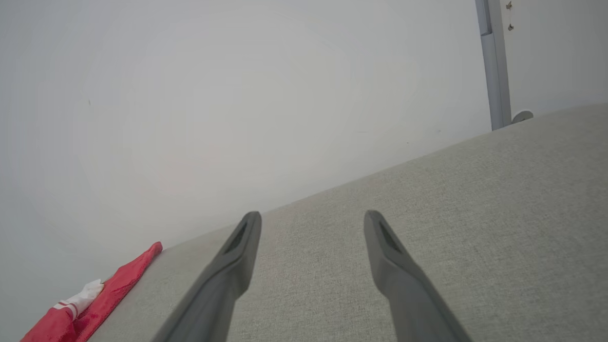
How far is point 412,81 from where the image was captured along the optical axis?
0.483 m

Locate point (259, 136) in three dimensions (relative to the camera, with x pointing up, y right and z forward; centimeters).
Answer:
(7.5, -9.7, 55.8)

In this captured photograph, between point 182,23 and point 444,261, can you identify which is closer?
point 444,261

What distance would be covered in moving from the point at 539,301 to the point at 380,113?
1.325 feet

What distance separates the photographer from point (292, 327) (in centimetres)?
24.7

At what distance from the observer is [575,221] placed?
20.1 cm

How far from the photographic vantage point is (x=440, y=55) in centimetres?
45.8

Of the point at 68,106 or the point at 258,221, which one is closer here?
the point at 258,221

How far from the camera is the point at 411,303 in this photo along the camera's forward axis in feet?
0.224

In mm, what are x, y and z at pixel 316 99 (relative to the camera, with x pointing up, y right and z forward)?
(143, 25, 511)

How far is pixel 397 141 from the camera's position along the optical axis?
54.0 centimetres

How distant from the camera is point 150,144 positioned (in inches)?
22.92

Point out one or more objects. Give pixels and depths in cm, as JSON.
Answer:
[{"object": "garment", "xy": [76, 313], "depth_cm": 42.5}]

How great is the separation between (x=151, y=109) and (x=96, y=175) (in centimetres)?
26.3

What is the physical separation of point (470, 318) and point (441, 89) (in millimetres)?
427

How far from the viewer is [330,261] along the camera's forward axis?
0.960ft

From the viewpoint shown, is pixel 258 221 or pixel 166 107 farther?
pixel 166 107

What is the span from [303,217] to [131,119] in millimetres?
449
